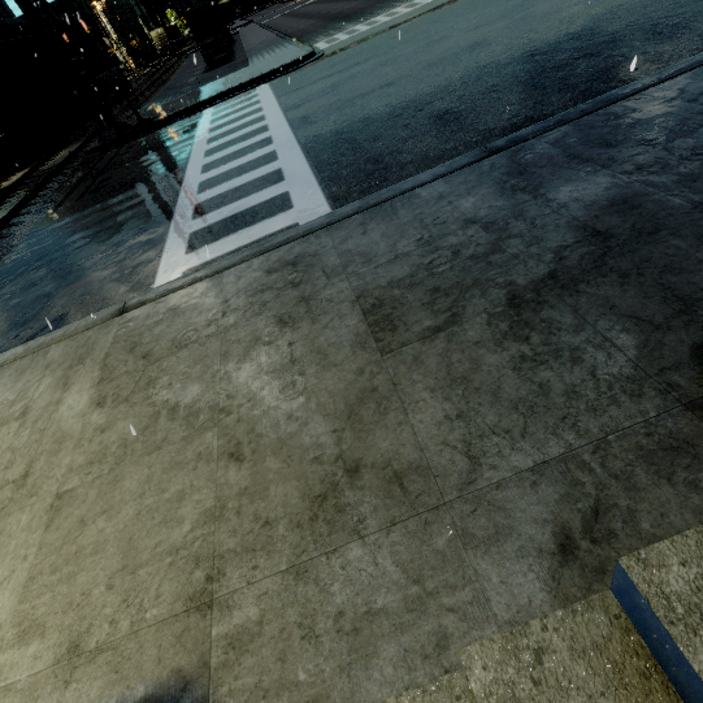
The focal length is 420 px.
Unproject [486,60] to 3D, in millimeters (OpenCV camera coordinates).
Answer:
(2970, -6390, 8845)

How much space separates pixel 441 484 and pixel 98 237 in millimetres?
9377

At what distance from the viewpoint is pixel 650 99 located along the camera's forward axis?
15.2ft

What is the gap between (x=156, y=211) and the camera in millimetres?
8873

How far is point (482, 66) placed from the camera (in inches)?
338

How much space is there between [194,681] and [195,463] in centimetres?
132

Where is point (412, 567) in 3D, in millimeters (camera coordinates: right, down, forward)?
(307, 1072, 2099)

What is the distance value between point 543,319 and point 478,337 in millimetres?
466

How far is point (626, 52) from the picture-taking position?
6.56m

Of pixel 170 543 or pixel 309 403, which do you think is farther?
pixel 309 403

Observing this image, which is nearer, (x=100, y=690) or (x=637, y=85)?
(x=100, y=690)

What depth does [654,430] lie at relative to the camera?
2.14m

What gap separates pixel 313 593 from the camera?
218cm

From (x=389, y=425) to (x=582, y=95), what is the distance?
6.23m

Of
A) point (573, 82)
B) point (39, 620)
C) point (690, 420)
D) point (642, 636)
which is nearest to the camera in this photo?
point (642, 636)

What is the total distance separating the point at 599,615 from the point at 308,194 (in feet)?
21.7

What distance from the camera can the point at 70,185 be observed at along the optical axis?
1444 centimetres

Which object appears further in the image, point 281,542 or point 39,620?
point 39,620

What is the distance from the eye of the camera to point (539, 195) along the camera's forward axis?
4013 mm

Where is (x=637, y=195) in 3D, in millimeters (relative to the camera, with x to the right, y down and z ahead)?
(2494, -1362, 3515)

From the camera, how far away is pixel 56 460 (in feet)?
11.9

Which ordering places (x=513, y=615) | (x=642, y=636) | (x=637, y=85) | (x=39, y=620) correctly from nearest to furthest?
(x=642, y=636)
(x=513, y=615)
(x=39, y=620)
(x=637, y=85)

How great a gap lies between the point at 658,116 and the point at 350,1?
129 feet
